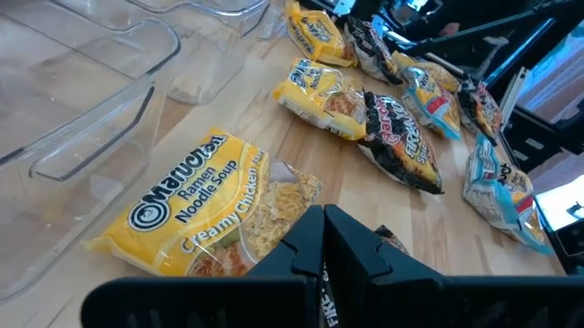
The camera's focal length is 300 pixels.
- What distance lies between the yellow packet near (205, 205) and the tips of the gripper?
- 113mm.
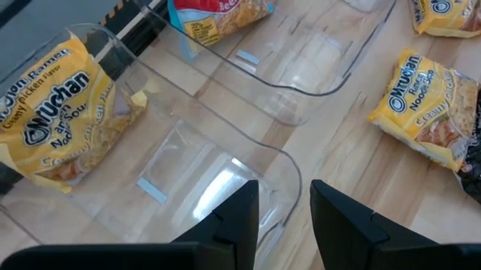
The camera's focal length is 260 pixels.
- What distance lies between the yellow-orange Maruchan packet near (60, 112) and the tips of the gripper?
- 222mm.
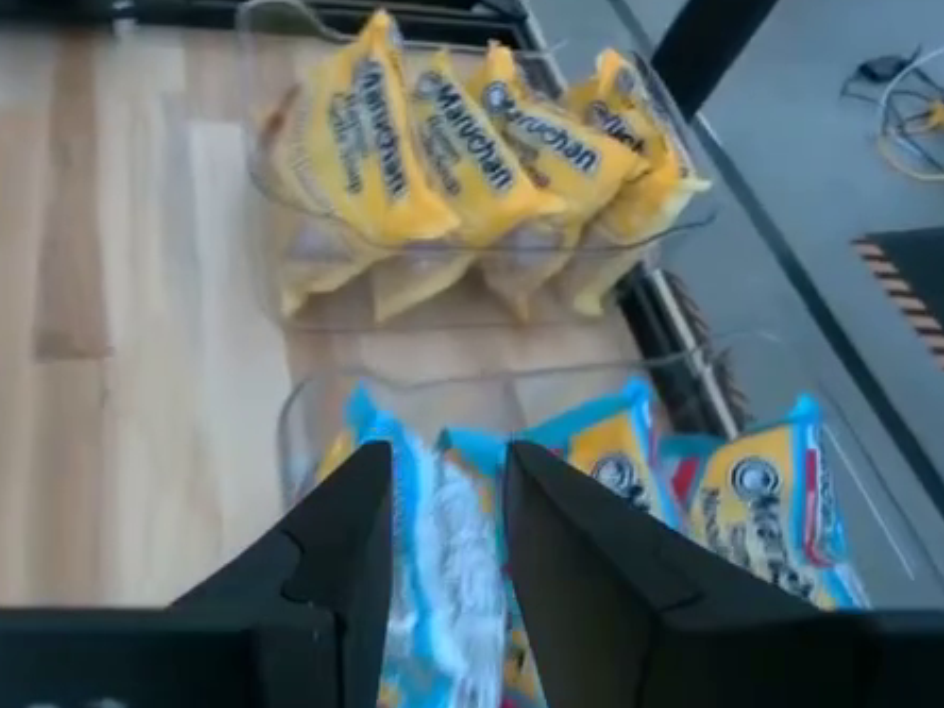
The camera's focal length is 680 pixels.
- What distance lies between the light blue Maruchan packets near (717, 498) and the tips of the gripper?
- 248mm.
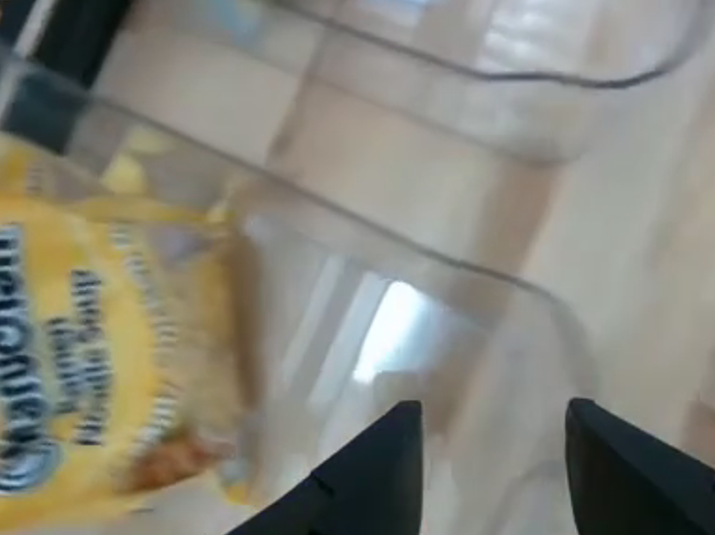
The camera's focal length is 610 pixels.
- What distance lies between the yellow packet near (19, 356) and the tips of the gripper?
- 170mm.
